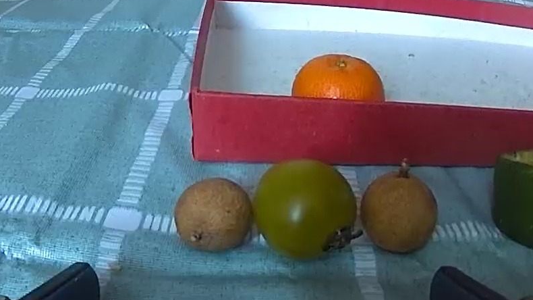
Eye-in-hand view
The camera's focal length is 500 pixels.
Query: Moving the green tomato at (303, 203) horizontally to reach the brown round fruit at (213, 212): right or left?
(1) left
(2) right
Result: (1)
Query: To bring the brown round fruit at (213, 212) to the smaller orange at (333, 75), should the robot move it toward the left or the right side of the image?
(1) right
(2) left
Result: (1)
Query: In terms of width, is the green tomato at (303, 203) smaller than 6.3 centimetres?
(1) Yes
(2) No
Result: (1)
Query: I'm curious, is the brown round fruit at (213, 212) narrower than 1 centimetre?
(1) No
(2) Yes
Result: (1)
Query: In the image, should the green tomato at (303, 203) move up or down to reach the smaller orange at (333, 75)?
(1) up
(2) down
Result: (1)
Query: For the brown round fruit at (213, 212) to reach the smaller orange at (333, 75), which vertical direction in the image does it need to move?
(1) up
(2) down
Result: (1)
